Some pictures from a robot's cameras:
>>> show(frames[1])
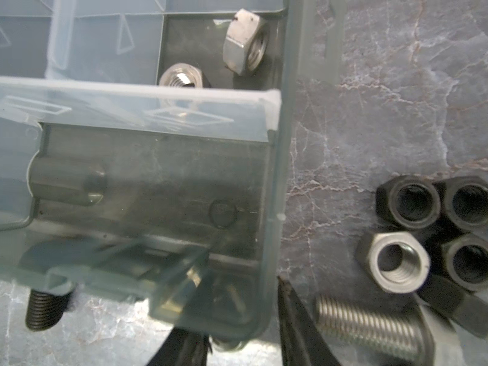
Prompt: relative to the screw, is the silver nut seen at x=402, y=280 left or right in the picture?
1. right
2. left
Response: 1.

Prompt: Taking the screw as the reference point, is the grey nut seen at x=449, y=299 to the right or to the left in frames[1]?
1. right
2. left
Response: 1.

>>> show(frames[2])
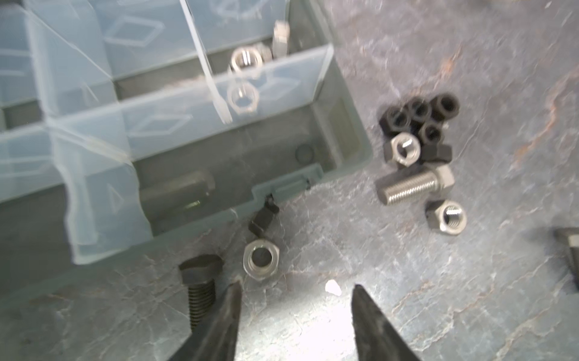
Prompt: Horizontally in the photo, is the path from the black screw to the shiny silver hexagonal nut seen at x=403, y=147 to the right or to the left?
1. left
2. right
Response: 2.

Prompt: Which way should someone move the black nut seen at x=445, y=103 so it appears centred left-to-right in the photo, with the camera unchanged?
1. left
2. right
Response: 1.

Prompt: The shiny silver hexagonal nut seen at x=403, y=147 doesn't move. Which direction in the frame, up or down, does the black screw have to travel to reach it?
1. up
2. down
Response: 1.

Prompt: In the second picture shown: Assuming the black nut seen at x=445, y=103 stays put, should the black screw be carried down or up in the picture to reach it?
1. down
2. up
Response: 2.

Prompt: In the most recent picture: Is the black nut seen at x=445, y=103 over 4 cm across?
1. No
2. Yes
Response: 1.

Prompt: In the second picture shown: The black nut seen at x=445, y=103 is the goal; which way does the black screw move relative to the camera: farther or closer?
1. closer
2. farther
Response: 2.

